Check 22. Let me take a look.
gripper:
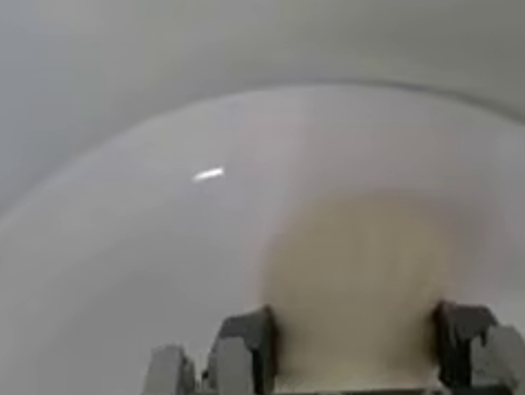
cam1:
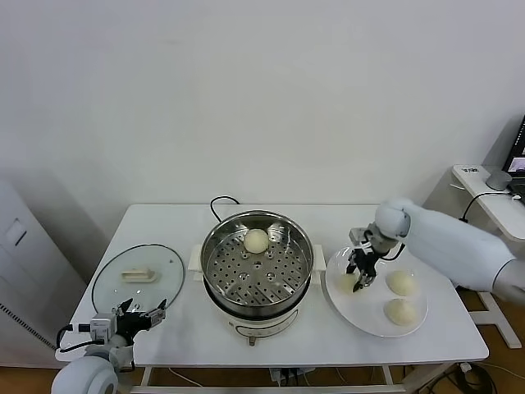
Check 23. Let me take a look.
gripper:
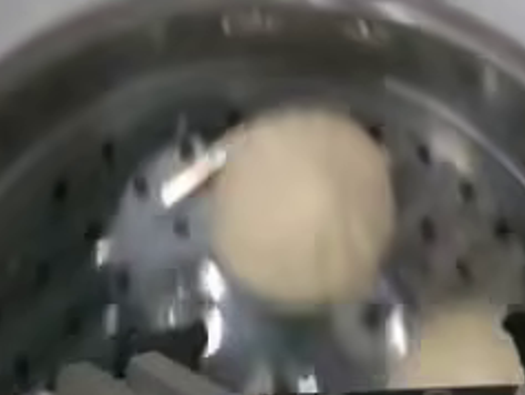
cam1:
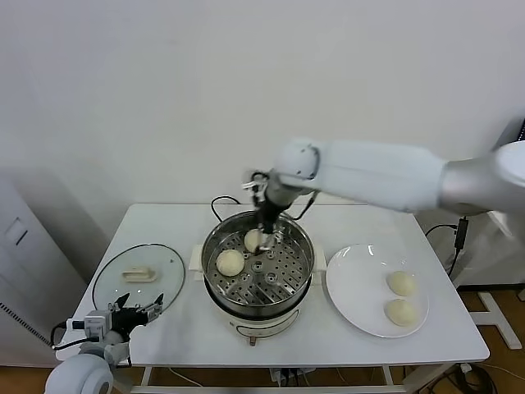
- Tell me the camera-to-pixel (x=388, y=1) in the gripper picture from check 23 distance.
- ~9.9 inches
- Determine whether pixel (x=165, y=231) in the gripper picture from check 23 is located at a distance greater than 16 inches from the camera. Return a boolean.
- false
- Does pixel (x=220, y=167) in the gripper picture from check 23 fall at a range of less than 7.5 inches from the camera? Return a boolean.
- false
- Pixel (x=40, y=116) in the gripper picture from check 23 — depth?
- ~11.1 inches
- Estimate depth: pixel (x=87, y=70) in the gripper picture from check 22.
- ~10.8 inches
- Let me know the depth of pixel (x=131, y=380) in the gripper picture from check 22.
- ~10.4 inches
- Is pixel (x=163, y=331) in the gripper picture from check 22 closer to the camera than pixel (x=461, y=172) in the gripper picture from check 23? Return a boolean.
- true
